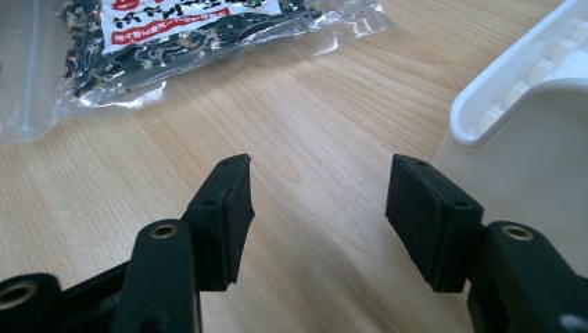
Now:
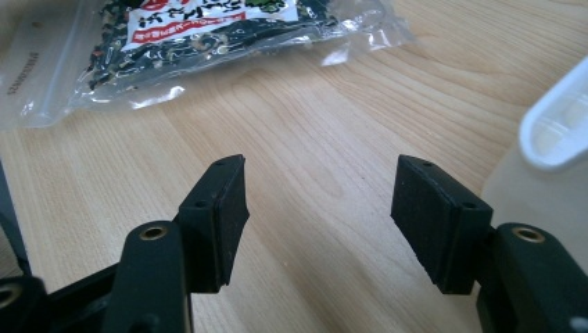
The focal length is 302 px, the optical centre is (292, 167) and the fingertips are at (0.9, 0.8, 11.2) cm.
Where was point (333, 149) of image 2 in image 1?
[293, 137]
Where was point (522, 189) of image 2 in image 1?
[454, 165]
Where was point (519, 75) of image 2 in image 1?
[467, 65]
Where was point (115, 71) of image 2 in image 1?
[101, 75]
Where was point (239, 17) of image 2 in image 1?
[223, 13]
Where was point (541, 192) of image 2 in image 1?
[469, 166]
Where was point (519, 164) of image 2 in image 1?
[452, 142]
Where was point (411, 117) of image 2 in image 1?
[367, 105]
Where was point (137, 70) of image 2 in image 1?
[125, 72]
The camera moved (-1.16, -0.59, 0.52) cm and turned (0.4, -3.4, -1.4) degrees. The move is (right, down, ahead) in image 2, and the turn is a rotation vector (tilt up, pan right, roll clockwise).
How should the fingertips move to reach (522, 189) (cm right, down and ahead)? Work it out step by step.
Same point in image 1: (454, 165)
Lens distortion: small
Corrected for the turn = (454, 165) rotated by (-0.4, 3.4, 1.4) degrees = (478, 171)
Shift in x = 478 - 522 = -44 px
Pixels from centre = 478 - 292 = 186 px
Depth = (focal length × move right - pixels from centre × move ahead) / shift = (302 × (-1.16) - 186 × 0.52) / (-44) = (-350.32 - 96.72) / (-44) = -447.04 / (-44) = 10.2 cm
Right of the camera = (x - centre x) × depth / focal length = (522 - 292) × 10.2 / 302 = 7.8 cm
Down from the camera = (y - centre y) × depth / focal length = (189 - 167) × 10.2 / 302 = 0.7 cm
Offset = (right, down, depth) - fingertips = (7.8, 0.7, 10.2) - (0.9, 0.8, 11.2) = (6.9, -0.1, -1.0) cm
Would the fingertips close on that exact spot? no
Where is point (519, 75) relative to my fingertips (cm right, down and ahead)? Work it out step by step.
Same point in image 1: (467, 65)
Lens distortion: small
Corrected for the turn = (467, 65) rotated by (-0.4, 3.4, 1.4) degrees = (494, 68)
Shift in x = 494 - 519 = -25 px
Pixels from centre = 494 - 292 = 202 px
Depth = (focal length × move right - pixels from centre × move ahead) / shift = (302 × (-1.16) - 202 × 0.52) / (-25) = (-350.32 - 105.04) / (-25) = -455.36 / (-25) = 18.2 cm
Right of the camera = (x - centre x) × depth / focal length = (519 - 292) × 18.2 / 302 = 13.7 cm
Down from the camera = (y - centre y) × depth / focal length = (75 - 167) × 18.2 / 302 = -5.5 cm
Offset = (right, down, depth) - fingertips = (13.7, -5.5, 18.2) - (0.9, 0.8, 11.2) = (12.8, -6.3, 7.0) cm
Would the fingertips close on that exact spot? no
